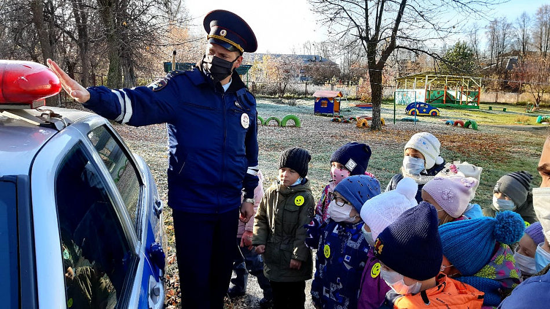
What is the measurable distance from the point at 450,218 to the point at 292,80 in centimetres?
4788

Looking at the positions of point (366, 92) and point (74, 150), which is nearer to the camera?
point (74, 150)

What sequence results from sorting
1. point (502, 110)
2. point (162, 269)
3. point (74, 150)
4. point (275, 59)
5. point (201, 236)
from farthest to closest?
1. point (275, 59)
2. point (502, 110)
3. point (201, 236)
4. point (162, 269)
5. point (74, 150)

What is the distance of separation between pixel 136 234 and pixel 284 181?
4.24 feet

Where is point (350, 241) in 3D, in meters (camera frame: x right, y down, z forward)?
(0.48, 0.55, 2.47)

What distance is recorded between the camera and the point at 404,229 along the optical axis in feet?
5.96

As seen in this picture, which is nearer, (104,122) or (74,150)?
(74,150)

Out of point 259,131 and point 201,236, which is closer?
point 201,236

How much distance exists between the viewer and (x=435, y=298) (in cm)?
176

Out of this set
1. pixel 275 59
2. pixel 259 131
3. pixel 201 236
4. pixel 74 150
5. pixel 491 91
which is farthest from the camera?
pixel 275 59

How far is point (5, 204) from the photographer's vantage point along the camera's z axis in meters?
1.20

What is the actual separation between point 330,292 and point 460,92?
109 ft

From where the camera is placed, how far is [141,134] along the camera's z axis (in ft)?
44.1

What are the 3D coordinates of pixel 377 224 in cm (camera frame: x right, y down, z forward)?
(59, 40, 221)

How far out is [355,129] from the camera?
17.2m

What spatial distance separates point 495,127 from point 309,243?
20.5m

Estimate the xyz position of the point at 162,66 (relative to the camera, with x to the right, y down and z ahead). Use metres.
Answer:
(-8.73, -6.80, 29.95)

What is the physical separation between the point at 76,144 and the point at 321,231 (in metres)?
1.69

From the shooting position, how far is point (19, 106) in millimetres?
1625

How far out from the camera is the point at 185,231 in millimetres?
2557

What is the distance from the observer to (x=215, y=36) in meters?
2.59

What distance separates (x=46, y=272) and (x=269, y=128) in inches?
586

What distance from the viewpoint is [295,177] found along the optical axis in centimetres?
311
